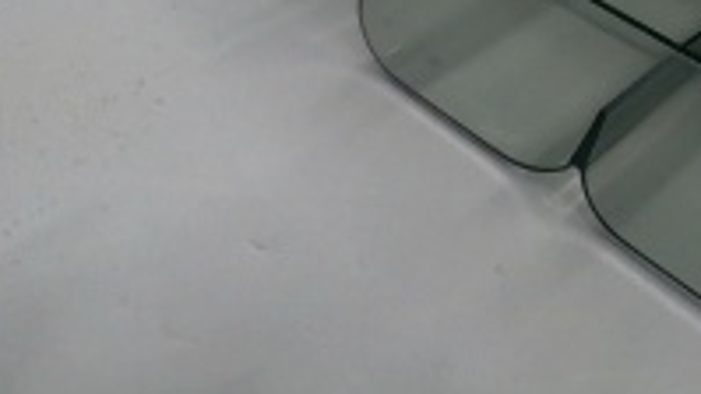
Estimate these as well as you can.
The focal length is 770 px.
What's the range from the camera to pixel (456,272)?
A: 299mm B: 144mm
B
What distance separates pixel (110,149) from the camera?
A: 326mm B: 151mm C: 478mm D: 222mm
B
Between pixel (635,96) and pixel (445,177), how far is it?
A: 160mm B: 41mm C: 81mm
B
